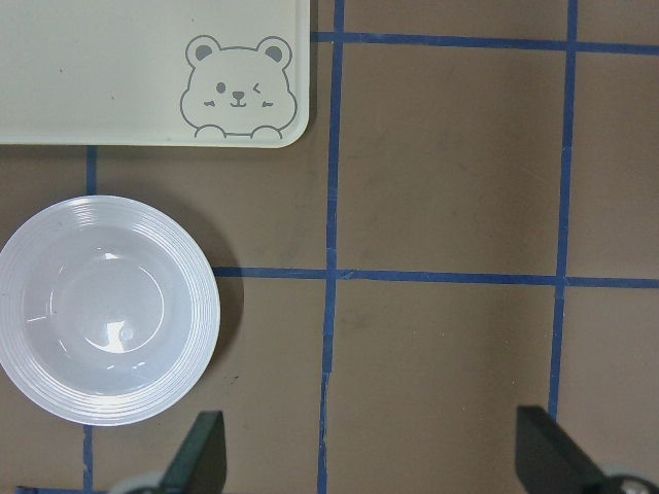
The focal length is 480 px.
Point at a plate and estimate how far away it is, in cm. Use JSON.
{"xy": [106, 310], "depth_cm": 48.3}
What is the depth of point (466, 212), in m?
0.492
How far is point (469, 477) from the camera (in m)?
0.507
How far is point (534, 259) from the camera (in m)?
0.496
